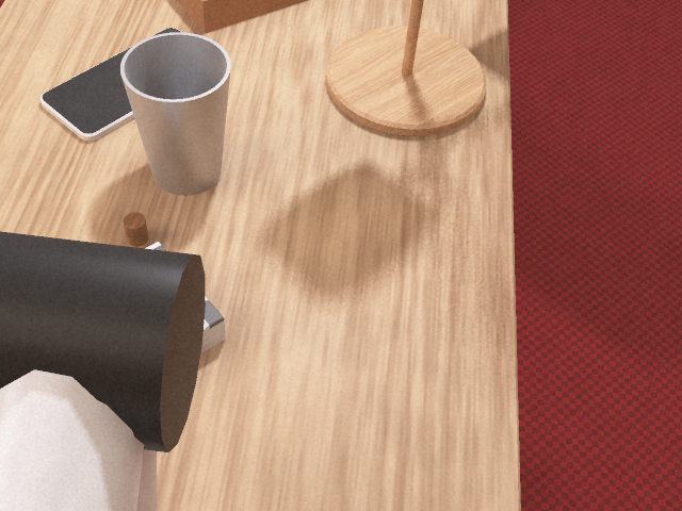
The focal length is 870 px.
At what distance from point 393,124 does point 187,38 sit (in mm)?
200

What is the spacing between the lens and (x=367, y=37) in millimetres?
850

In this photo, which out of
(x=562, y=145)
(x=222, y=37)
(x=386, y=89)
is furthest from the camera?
(x=562, y=145)

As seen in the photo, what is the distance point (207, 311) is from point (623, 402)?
108.0 centimetres

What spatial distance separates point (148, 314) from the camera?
0.782 feet

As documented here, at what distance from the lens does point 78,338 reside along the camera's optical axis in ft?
0.776

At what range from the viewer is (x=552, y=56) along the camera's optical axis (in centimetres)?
210.2

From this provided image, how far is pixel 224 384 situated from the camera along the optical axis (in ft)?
2.001

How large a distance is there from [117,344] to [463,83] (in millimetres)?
632

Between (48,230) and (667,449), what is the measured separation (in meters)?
1.137

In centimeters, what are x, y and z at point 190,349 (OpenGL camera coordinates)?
(-4.8, -3.0, -27.5)

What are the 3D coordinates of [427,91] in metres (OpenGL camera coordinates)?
(0.080, 0.152, -0.805)

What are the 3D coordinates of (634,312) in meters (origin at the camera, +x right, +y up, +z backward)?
(0.546, -0.106, -1.625)

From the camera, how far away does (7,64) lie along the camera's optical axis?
81.4 centimetres

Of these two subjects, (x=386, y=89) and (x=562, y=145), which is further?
(x=562, y=145)

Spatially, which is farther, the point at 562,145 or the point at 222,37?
the point at 562,145

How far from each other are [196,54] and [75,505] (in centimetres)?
51.8

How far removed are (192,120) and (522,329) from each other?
3.484 feet

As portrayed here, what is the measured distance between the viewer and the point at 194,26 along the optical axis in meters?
0.869

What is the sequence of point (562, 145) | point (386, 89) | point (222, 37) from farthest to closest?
point (562, 145)
point (222, 37)
point (386, 89)

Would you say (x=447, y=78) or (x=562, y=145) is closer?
(x=447, y=78)

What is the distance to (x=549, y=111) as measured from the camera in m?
1.974

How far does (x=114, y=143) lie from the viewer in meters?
0.756
